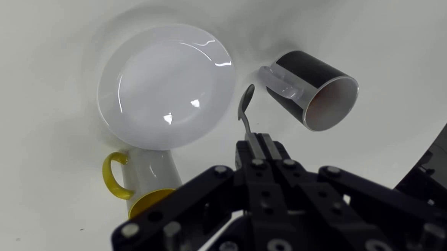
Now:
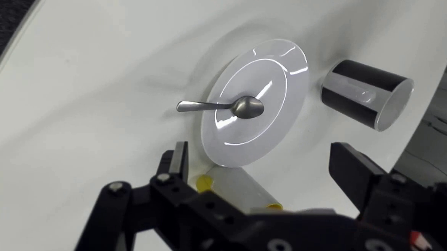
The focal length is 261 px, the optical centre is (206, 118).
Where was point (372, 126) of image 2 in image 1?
[303, 124]
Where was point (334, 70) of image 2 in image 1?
[277, 61]
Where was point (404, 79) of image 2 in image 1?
[339, 76]
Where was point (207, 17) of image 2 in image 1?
out of view
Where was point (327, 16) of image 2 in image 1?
[257, 1]
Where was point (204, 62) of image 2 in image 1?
[94, 41]
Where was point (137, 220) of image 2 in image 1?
on the gripper
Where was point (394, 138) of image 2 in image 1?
[398, 146]
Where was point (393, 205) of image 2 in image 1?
on the gripper
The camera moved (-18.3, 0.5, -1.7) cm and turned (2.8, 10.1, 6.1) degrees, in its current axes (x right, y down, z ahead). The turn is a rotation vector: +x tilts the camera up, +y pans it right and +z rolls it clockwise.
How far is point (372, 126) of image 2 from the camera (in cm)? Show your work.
In image 1: (303, 124)
Lens distortion: small
Corrected for the turn = (303, 124) rotated by (-2.8, -10.1, -6.1) degrees = (254, 129)
Disparity in x = 254 - 372 = -118 px
Pixels from centre = 254 - 206 = 48 px
Depth = (focal length · move right - pixels from centre · move ahead) / disparity = (261 · (-18.3) - 48 · (-1.7)) / (-118) = (-4776.3 - (-81.6)) / (-118) = -4694.7 / (-118) = 39.8 cm
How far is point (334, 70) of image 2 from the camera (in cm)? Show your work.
In image 1: (277, 61)
Lens distortion: small
Corrected for the turn = (277, 61) rotated by (-2.8, -10.1, -6.1) degrees = (224, 71)
Disparity in x = 224 - 334 = -110 px
Pixels from centre = 224 - 206 = 18 px
Depth = (focal length · move right - pixels from centre · move ahead) / disparity = (261 · (-18.3) - 18 · (-1.7)) / (-110) = (-4776.3 - (-30.6)) / (-110) = -4745.7 / (-110) = 43.1 cm
